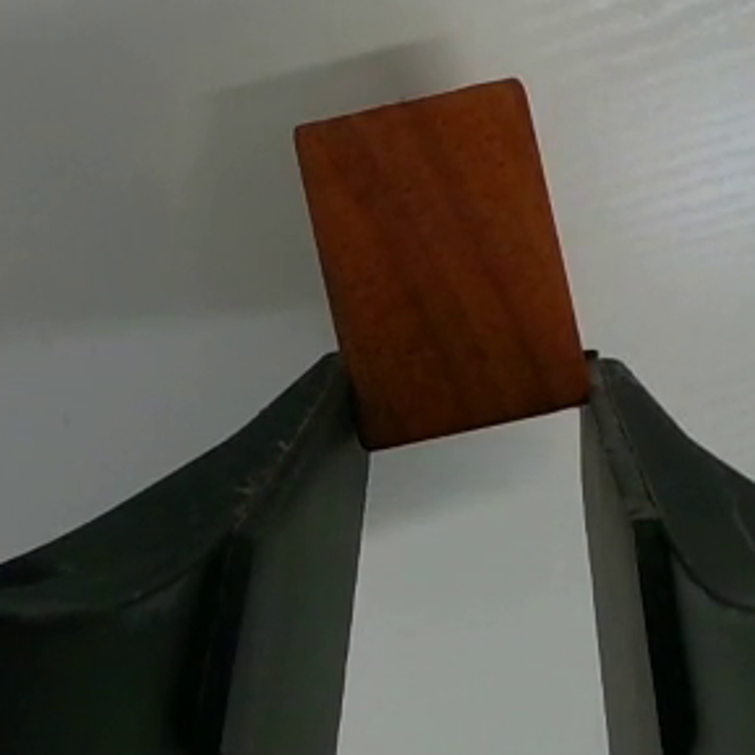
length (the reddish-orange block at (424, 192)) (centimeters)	4.1
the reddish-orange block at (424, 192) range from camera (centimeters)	12.6
